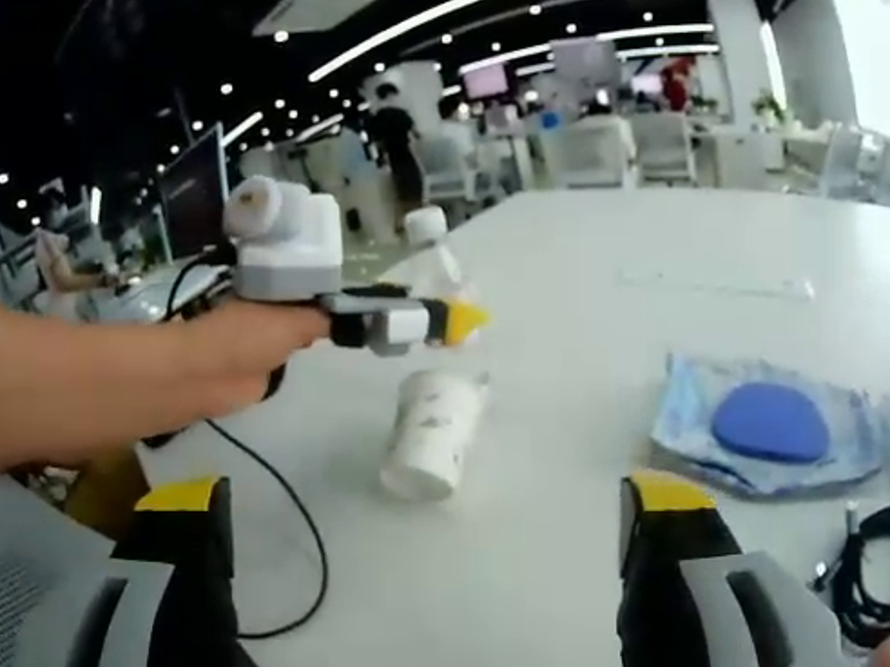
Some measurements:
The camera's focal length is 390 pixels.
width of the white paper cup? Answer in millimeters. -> 57mm
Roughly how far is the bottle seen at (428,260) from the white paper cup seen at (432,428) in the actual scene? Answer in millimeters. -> 135mm
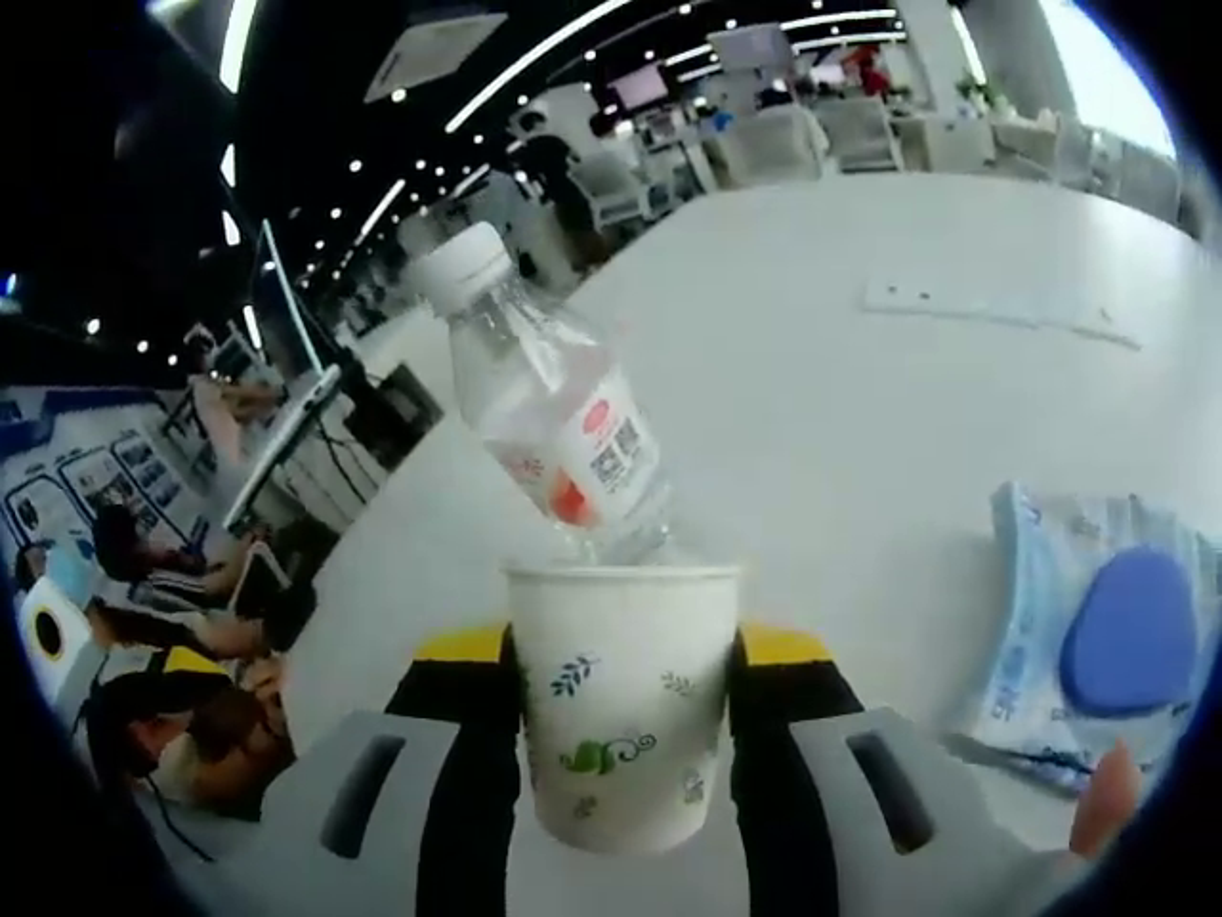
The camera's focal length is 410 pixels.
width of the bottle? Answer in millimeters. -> 56mm
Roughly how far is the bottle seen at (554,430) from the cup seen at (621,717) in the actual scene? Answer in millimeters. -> 89mm
